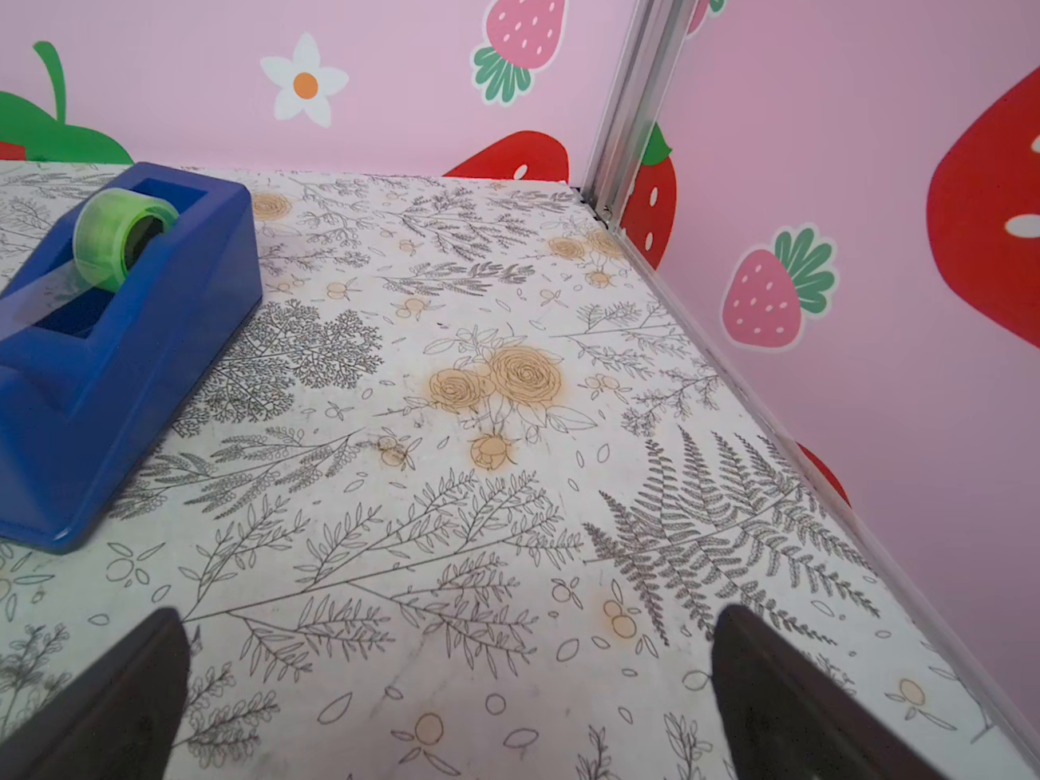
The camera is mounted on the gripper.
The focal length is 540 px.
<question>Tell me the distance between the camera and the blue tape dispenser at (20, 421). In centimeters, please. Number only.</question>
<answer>16</answer>
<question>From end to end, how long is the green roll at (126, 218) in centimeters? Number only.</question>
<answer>4</answer>
